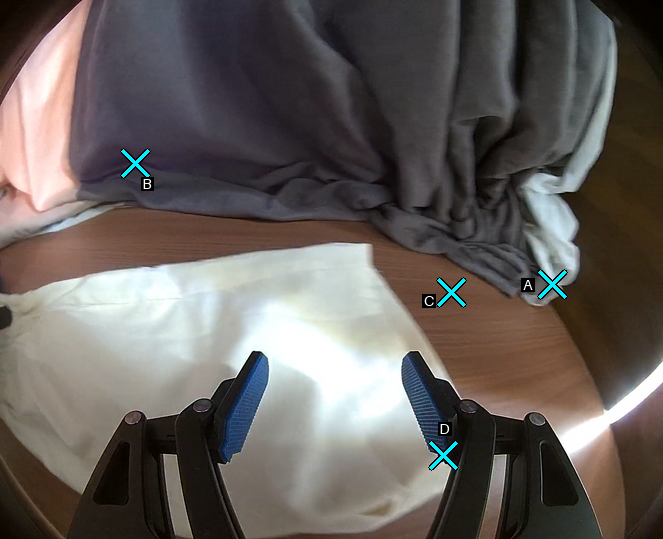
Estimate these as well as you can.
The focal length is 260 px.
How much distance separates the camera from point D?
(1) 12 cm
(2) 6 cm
2
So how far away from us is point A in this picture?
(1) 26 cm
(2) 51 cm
1
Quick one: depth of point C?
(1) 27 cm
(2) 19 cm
1
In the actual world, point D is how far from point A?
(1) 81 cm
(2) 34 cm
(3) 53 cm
2
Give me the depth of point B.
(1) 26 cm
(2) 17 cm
1
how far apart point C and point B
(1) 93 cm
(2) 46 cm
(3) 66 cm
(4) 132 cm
2
